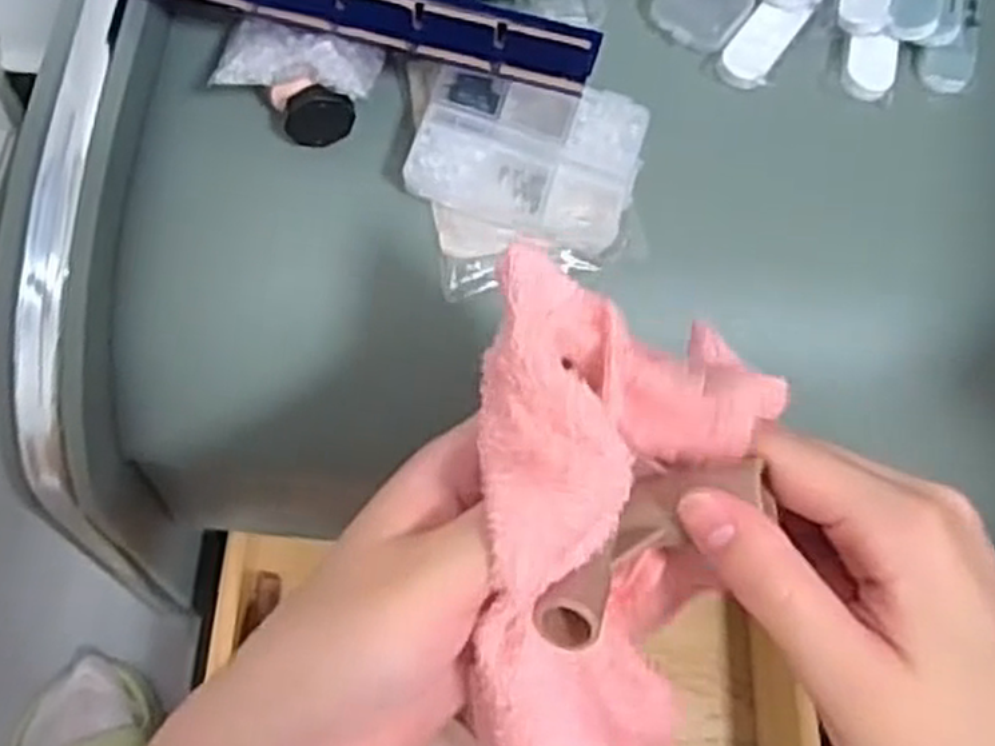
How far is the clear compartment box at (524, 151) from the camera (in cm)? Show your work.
Endpoints: (403, 165), (641, 165)
Physical size: about 9.0 cm
Size in pixels = 641 - 403 = 238 px
Focal length: about 1010 px
Distance = focal length * physical size / size in pixels = 1010 * 9.0 / 238 = 38.2 cm
